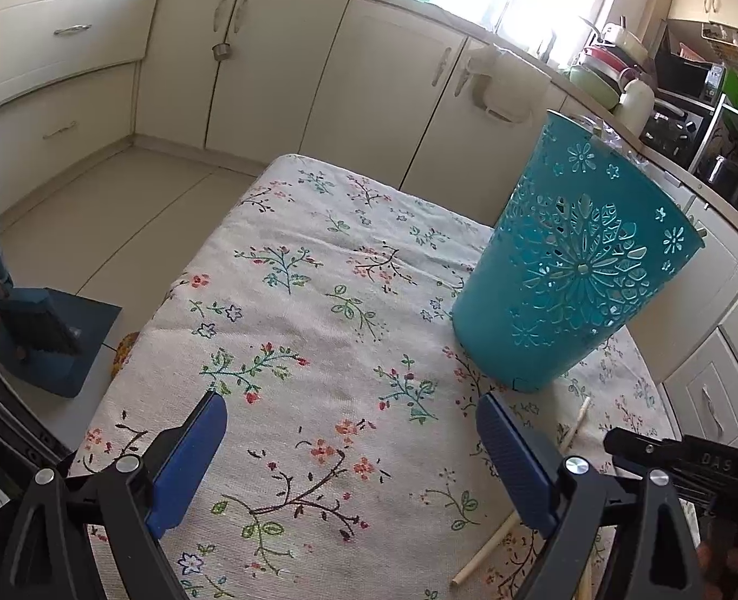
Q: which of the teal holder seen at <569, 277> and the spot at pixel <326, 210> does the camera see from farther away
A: The spot at pixel <326, 210> sits farther back.
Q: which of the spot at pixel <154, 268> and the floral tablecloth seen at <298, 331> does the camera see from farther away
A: The spot at pixel <154, 268> sits farther back.
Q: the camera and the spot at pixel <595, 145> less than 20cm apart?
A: Yes.
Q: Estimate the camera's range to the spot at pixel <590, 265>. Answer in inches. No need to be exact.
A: Depth: 6in.
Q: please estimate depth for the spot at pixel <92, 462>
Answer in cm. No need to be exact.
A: Estimated at 8cm.
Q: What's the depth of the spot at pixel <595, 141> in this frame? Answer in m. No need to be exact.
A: 0.12m or so.
